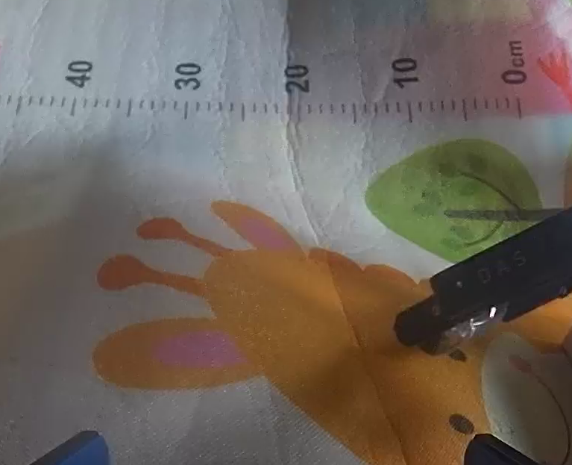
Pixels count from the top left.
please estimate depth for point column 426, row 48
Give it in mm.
roughly 497 millimeters
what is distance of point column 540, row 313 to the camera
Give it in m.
roughly 0.399 meters
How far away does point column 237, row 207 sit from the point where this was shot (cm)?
roughly 35.6 centimeters
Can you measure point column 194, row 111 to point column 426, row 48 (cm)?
roughly 22.3 centimeters
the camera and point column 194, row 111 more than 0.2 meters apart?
yes
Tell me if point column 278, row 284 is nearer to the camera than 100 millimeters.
no
